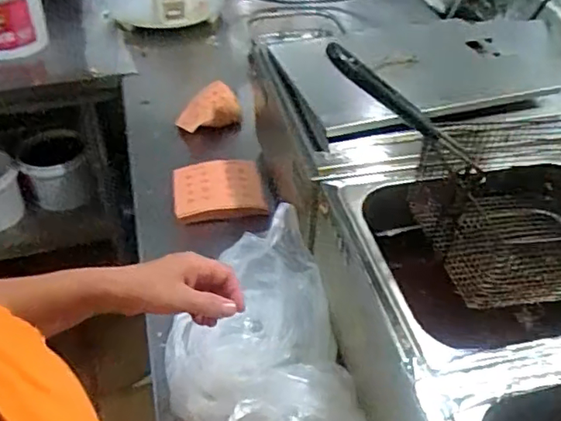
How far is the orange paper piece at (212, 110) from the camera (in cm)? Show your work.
Endpoints: (175, 120), (242, 120)
Real size ≈ 12.5 cm
Apparent size = 242 − 175 = 67 px
Focal length ≈ 570 px
Distance from the camera = focal length × real size / apparent size = 570 × 12.5 / 67 = 106.3 cm
